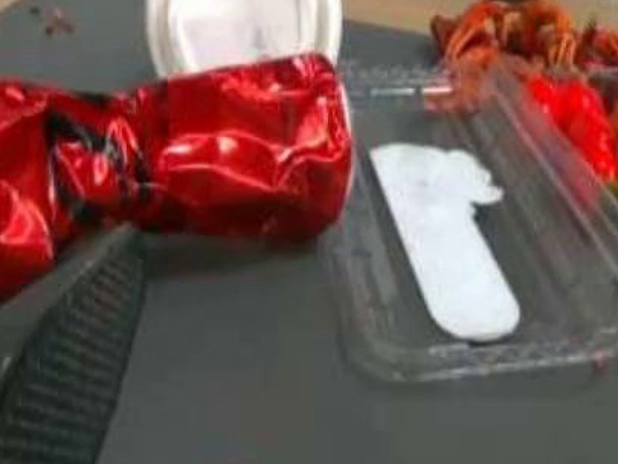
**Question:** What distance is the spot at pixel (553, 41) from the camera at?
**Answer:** 45.6cm

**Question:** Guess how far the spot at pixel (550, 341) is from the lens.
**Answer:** 25.0cm

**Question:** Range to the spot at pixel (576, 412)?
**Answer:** 23.0cm

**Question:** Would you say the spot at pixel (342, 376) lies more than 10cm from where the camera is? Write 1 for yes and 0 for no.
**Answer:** 1

